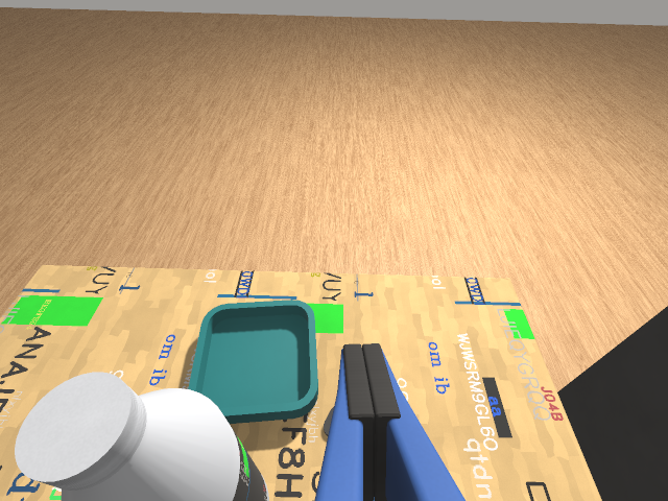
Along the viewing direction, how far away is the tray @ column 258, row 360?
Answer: 32.1 cm.
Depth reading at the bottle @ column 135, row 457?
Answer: 11.2 cm.
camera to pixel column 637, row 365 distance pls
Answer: 49.3 cm.
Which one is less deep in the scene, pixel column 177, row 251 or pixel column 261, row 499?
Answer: Pixel column 261, row 499.
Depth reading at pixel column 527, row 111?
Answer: 233.1 cm.
